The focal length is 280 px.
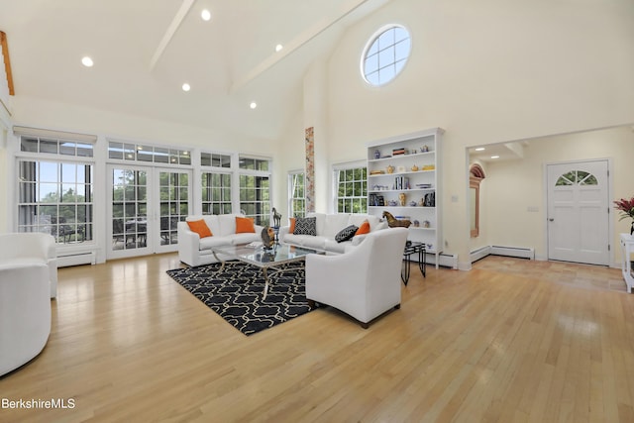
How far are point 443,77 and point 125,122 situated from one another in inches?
247

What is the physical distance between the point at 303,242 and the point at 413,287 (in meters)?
2.23

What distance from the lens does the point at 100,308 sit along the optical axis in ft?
10.1

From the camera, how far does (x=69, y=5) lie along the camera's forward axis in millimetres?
4047

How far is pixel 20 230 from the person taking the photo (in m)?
4.84

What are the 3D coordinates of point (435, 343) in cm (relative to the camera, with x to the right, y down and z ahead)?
(98, 110, 231)

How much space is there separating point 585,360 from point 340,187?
538cm

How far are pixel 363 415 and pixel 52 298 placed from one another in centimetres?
390

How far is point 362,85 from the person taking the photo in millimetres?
6219

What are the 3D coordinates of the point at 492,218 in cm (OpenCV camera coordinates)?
(400, 16, 632)

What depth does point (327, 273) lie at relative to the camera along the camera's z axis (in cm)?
284

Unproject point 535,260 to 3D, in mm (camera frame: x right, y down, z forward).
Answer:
(4402, 978, 5590)

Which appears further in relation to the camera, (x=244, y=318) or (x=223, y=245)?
(x=223, y=245)

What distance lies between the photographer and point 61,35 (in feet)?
14.2

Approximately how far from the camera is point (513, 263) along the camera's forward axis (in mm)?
5344

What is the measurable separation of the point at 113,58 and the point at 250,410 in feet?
19.7

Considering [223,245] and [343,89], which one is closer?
[223,245]

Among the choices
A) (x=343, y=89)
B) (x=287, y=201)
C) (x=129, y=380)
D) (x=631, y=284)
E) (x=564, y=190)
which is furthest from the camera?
(x=287, y=201)

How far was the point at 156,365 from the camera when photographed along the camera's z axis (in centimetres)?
202

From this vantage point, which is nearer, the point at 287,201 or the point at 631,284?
the point at 631,284

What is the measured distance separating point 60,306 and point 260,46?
17.8 ft

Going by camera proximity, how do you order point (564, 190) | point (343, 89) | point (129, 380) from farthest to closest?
point (343, 89) > point (564, 190) > point (129, 380)

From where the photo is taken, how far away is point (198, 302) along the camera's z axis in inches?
127
